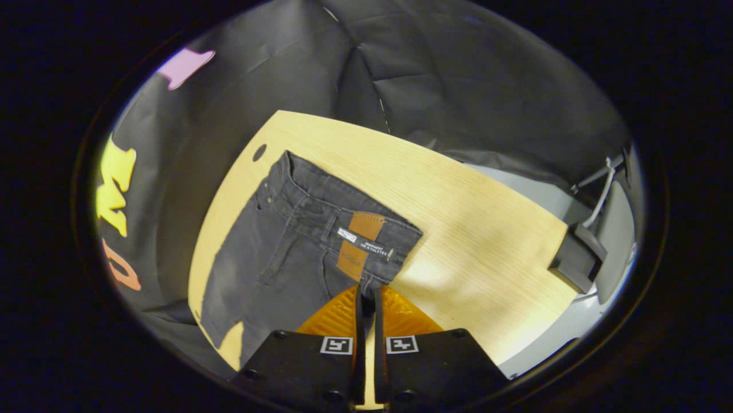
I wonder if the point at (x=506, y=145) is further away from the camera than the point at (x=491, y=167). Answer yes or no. No
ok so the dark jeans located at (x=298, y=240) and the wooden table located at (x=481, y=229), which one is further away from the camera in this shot dark jeans
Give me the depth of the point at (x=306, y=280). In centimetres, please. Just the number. 18
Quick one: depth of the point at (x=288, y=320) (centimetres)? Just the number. 17
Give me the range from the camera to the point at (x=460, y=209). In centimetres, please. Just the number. 15
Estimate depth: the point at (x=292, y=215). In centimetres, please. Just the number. 21
